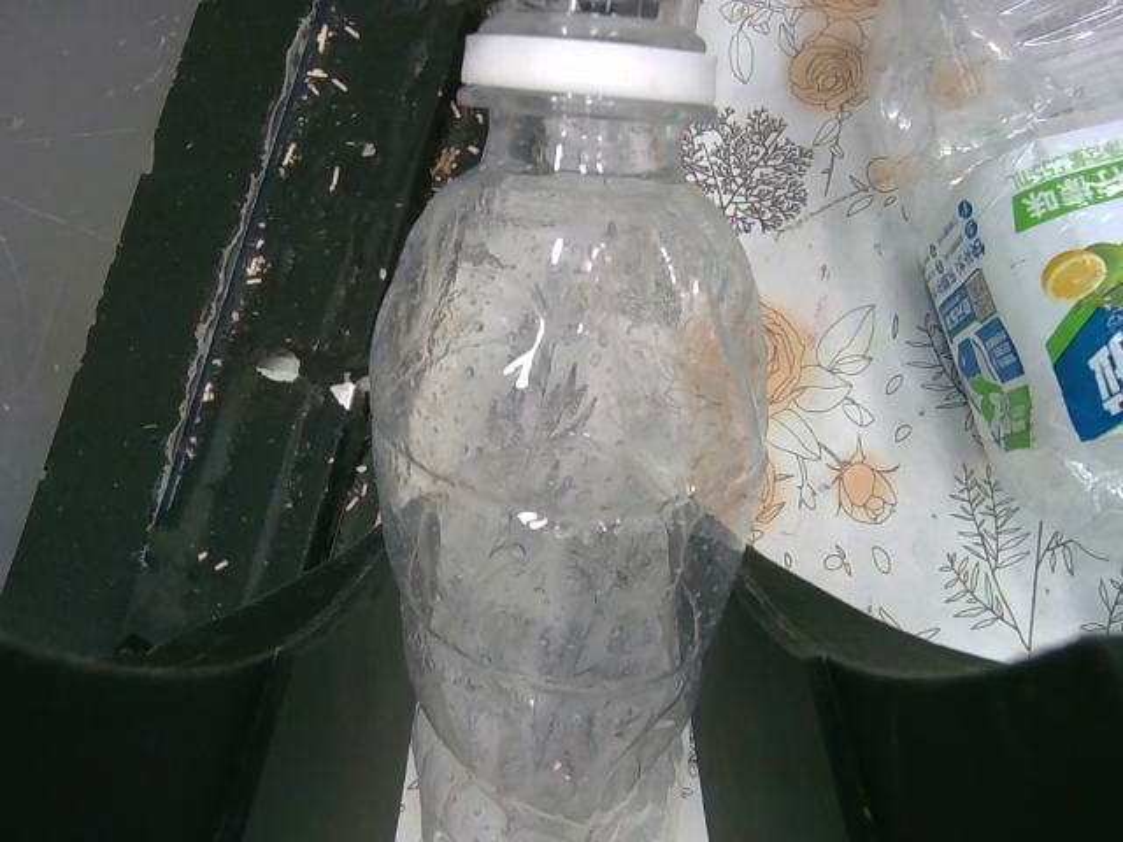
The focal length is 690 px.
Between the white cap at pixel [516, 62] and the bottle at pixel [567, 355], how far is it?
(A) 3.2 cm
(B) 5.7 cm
(A) 3.2 cm
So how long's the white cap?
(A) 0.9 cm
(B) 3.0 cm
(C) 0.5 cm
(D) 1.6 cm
(B) 3.0 cm
